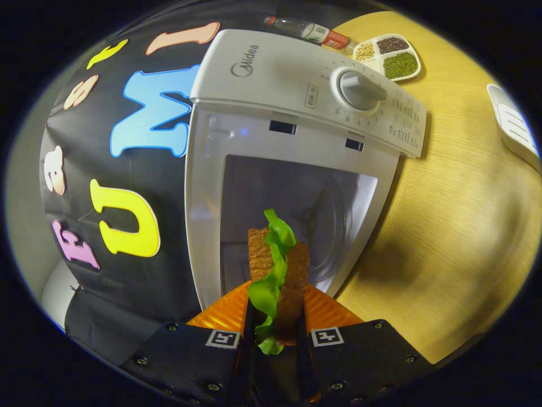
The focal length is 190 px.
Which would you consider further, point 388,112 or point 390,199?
point 390,199

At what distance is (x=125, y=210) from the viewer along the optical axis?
0.460m

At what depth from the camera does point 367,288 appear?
242 millimetres

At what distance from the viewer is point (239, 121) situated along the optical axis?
0.121 m

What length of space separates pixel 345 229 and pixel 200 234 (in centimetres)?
20.0

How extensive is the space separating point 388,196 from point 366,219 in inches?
2.18

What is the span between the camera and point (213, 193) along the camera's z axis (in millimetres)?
140

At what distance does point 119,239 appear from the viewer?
1.585 ft

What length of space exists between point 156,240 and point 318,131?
0.609m

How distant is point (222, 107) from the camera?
0.101m

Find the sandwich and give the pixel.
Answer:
(276, 271)

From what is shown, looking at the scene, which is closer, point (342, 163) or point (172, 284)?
point (342, 163)

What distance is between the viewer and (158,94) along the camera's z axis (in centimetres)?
37.6

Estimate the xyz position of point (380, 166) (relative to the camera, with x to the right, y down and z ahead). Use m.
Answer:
(0.125, -0.049, 0.176)

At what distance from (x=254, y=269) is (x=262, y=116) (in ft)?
0.407

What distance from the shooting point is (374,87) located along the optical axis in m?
0.093

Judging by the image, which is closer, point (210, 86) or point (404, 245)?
point (210, 86)

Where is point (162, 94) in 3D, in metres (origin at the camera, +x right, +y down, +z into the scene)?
(-0.332, -0.382, 0.379)
